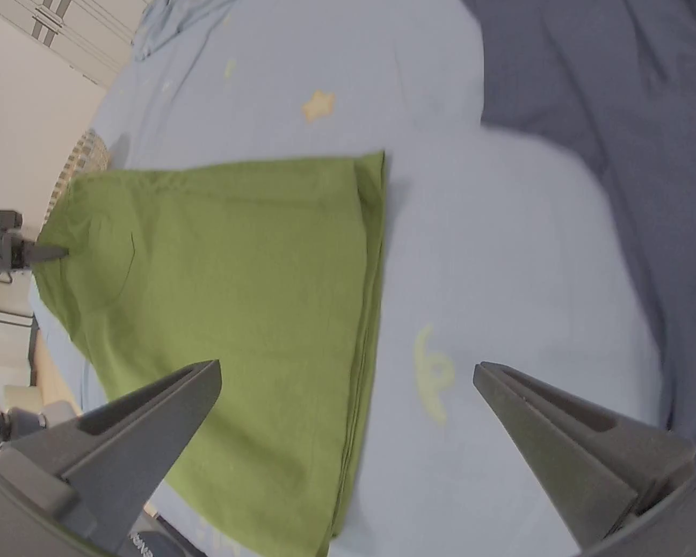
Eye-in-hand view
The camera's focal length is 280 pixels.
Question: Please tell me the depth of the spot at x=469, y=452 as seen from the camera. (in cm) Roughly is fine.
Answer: 14

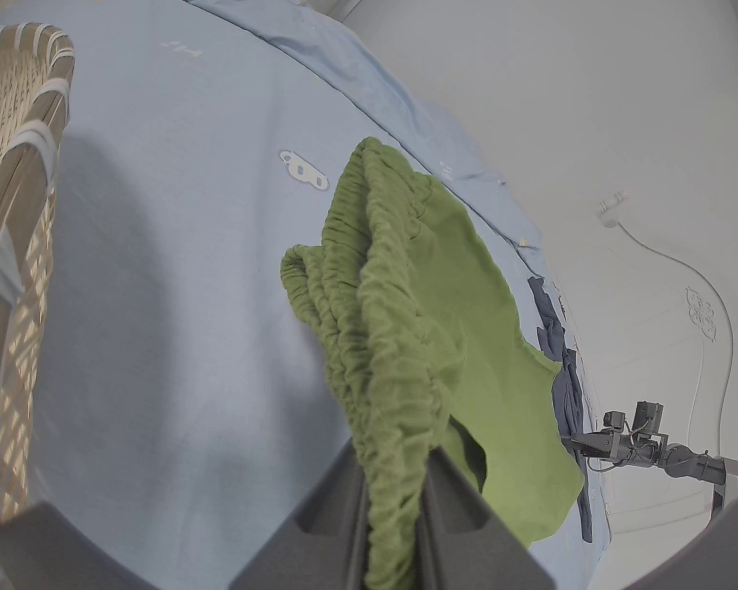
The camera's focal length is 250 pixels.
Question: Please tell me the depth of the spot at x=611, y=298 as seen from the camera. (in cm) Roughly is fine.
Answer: 77

